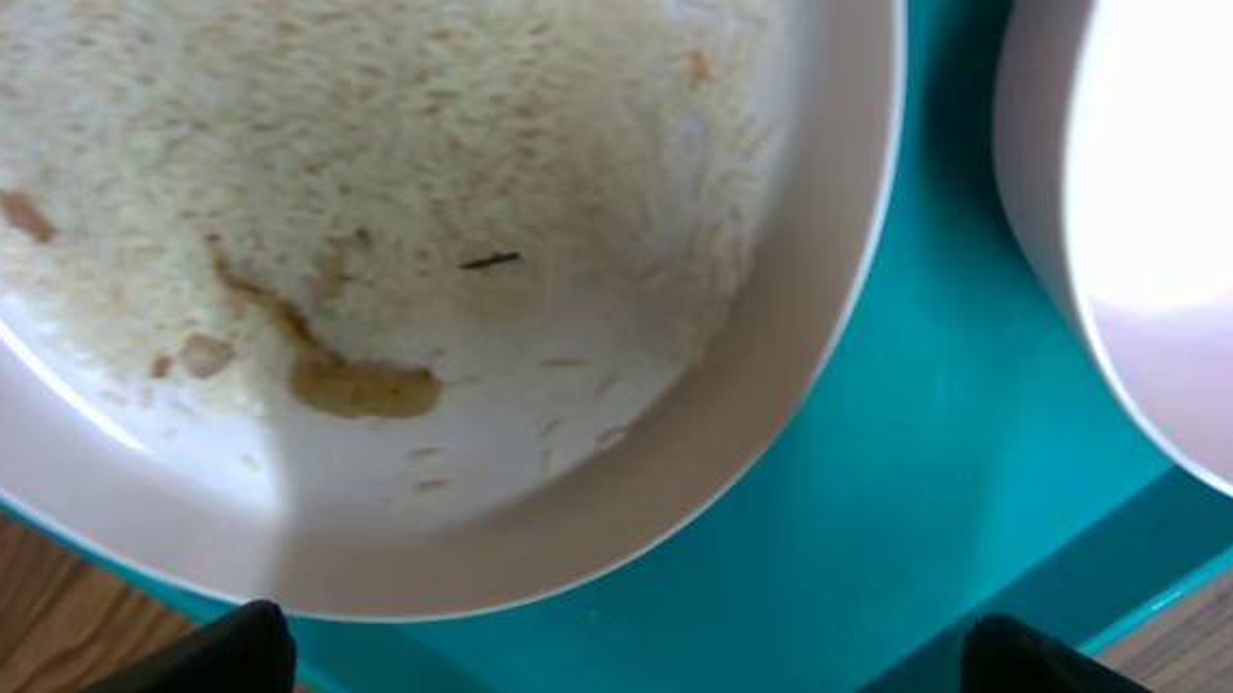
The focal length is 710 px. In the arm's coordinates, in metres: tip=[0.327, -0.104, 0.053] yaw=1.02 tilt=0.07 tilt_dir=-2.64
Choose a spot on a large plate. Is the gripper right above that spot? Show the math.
Large plate: at (655, 419)
Where the gripper would land: (642, 446)
Offset right in the picture ≈ 0.003 m
Offset up in the picture ≈ 0.005 m
Picture right, in the arm's axes = (cos(yaw), sin(yaw)) = (cos(1.02), sin(1.02)) = (0.523, 0.852)
Picture up, in the arm's axes = (-sin(yaw), cos(yaw)) = (-0.852, 0.523)
Move = offset right · picture right + offset up · picture up = 0.003 · (0.523, 0.852) + 0.005 · (-0.852, 0.523) = (-0.003, 0.005) m
Target = tip + move = (0.327, -0.104) + (-0.003, 0.005) = (0.324, -0.099) m
Length of the move = √((-0.003)² + 0.005²) = 0.006 m
Lined up (within 0.02 m)? 0.006 < 0.02, so yes
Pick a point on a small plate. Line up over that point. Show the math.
Small plate: at (1214, 239)
Where the gripper would land: (642, 446)
Offset right in the picture ≈ 0.103 m
Offset up in the picture ≈ 0.044 m
Picture right, in the arm's axes = (cos(yaw), sin(yaw)) = (cos(1.02), sin(1.02)) = (0.523, 0.852)
Picture up, in the arm's axes = (-sin(yaw), cos(yaw)) = (-0.852, 0.523)
Move = offset right · picture right + offset up · picture up = 0.103 · (0.523, 0.852) + 0.044 · (-0.852, 0.523) = (0.016, 0.111) m
Target = tip + move = (0.327, -0.104) + (0.016, 0.111) = (0.343, 0.007) m
Length of the move = √(0.016² + 0.111²) = 0.112 m
Already lined up (within 0.02 m)? 0.112 ≥ 0.02, so no
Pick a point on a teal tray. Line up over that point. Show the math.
Teal tray: at (846, 585)
Where the gripper would land: (642, 446)
Offset right in the picture ≈ 0.048 m
Offset up in the picture ≈ -0.040 m
Picture right, in the arm's axes = (cos(yaw), sin(yaw)) = (cos(1.02), sin(1.02)) = (0.523, 0.852)
Picture up, in the arm's axes = (-sin(yaw), cos(yaw)) = (-0.852, 0.523)
Move = offset right · picture right + offset up · picture up = 0.048 · (0.523, 0.852) + (-0.040) · (-0.852, 0.523) = (0.059, 0.020) m
Target = tip + move = (0.327, -0.104) + (0.059, 0.020) = (0.386, -0.084) m
Length of the move = √(0.059² + 0.020²) = 0.062 m
Already lined up (within 0.02 m)? 0.062 ≥ 0.02, so no
